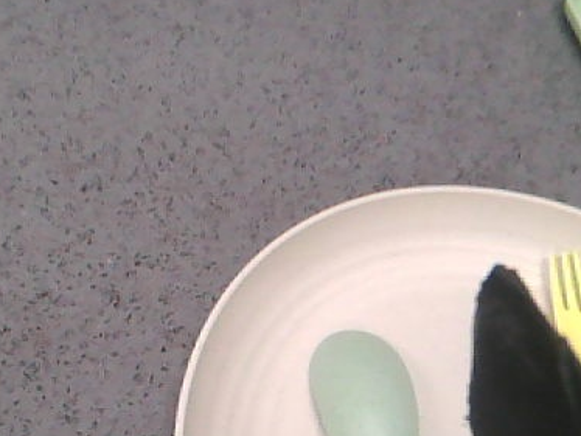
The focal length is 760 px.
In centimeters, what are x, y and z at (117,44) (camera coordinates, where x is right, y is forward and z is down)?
(-9.4, 40.5, -9.4)

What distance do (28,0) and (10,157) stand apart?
0.405 feet

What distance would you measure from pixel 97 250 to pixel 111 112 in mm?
85

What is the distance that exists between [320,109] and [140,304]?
144mm

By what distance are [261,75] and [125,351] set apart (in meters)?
0.174

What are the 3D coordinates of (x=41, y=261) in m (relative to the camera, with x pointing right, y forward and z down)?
(-0.104, 0.312, 0.018)

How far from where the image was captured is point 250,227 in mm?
335

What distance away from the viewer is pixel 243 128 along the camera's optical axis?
0.374 metres

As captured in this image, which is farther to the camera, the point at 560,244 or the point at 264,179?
the point at 264,179

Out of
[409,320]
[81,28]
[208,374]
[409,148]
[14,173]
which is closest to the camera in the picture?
[208,374]

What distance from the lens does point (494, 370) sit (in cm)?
10.3

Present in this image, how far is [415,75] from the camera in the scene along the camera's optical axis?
412mm

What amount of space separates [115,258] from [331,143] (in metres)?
0.121

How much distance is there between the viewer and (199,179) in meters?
0.350

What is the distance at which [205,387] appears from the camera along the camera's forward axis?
0.861 ft

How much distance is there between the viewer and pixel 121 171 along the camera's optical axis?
1.141ft

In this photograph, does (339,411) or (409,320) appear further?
(409,320)

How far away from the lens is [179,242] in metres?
0.326

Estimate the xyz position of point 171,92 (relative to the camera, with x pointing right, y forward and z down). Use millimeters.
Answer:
(-61, 385, -64)

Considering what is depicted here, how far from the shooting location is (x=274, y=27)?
1.401 feet

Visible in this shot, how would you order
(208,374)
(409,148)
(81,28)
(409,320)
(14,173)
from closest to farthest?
(208,374), (409,320), (14,173), (409,148), (81,28)

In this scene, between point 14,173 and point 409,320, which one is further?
point 14,173

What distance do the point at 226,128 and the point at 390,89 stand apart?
0.092 metres
